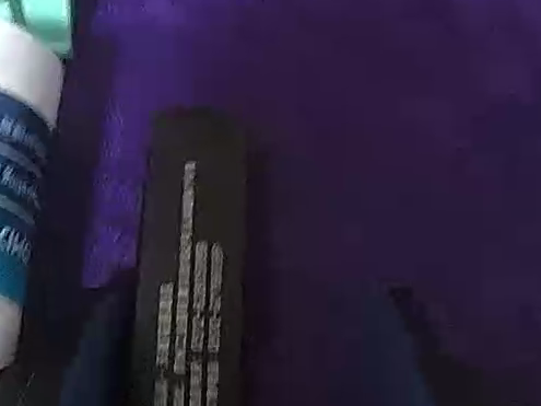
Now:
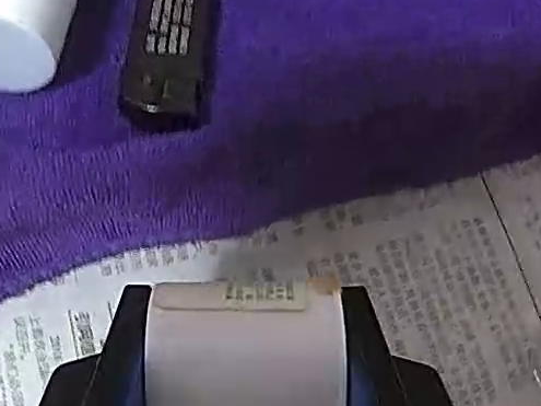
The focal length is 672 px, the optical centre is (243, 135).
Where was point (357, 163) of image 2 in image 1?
out of view
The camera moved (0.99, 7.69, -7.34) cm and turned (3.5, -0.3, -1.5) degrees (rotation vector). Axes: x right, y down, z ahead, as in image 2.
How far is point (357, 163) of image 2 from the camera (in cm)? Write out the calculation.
Same point in image 1: out of view, so can't triangulate
Depth by eye ≈ 16.5 cm
